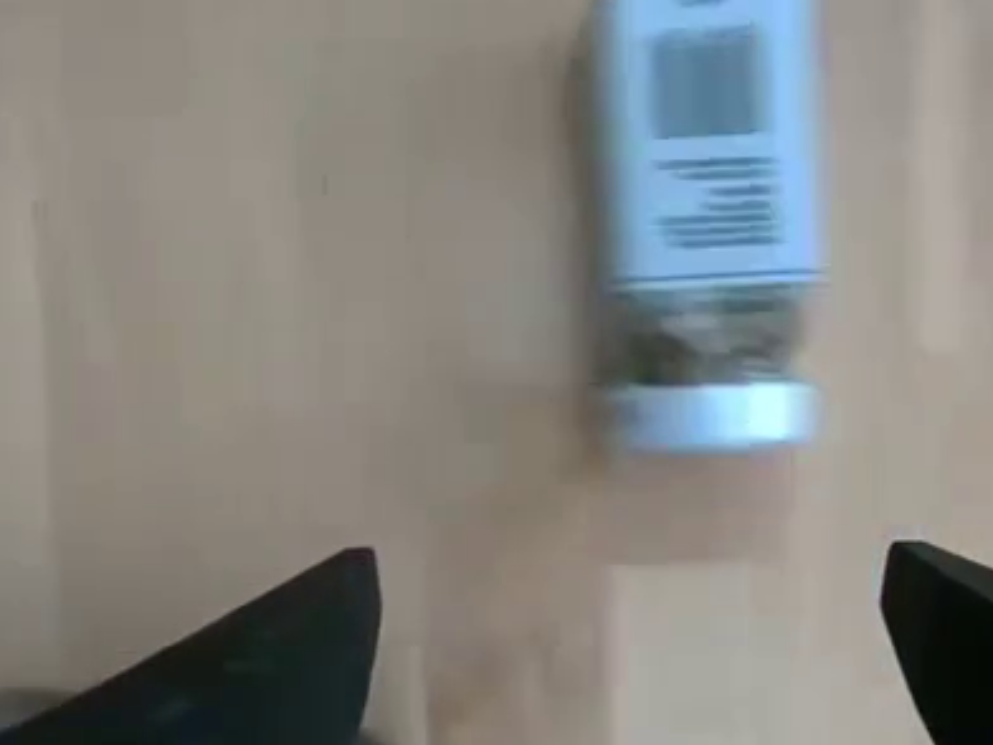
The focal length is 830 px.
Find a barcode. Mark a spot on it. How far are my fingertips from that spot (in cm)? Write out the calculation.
Where the fingertips would meet: at (627, 595), depth ~ 10.9 cm
Barcode: at (708, 62), depth ~ 16.5 cm
Ahead = object depth - fingertip depth = 16.5 - 10.9 = 5.6 cm
Right of the fingertips ~ 2.2 cm
Down from the fingertips ~ -9.7 cm
Total distance = sqrt(ahead**2 + right**2 + down**2) = sqrt(5.6**2 + 2.2**2 + (-9.7)**2) = 11.4 cm
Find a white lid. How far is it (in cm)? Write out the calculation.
Location: (708, 416)
Edges: (714, 387), (715, 450)
Size in the image = sqrt((715 - 714)**2 + (450 - 387)**2) = 63 px
True size ~ 1.3 cm
Distance from the camera = focal length * true size / size in the image = 830 * 1.3 / 63 = 17.1 cm
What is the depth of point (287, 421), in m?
0.209
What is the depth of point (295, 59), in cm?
20.4
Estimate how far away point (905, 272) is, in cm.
21.1
